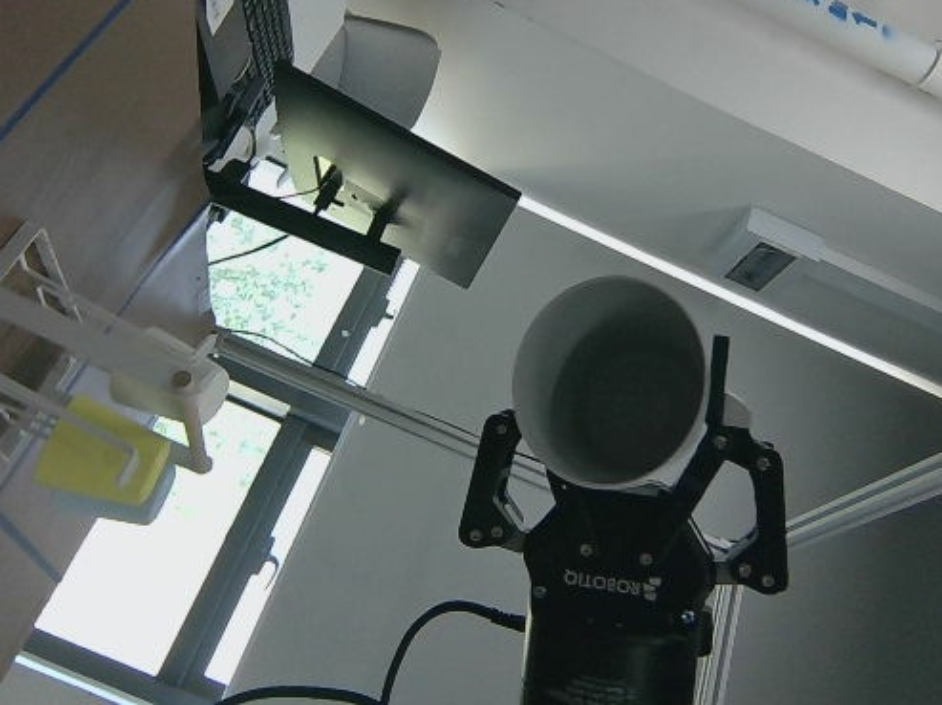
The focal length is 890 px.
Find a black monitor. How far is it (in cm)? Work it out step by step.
Location: (419, 203)
Opposite edges: (284, 149), (483, 260)
Size in the image = √((483 - 284)² + (260 - 149)²) = 228 px
True size ≈ 31.2 cm
Depth = focal length · true size / size in the image = 890 · 31.2 / 228 = 121.8 cm
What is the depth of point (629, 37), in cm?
241.3
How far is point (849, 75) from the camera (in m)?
2.53
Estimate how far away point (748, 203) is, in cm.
265.3
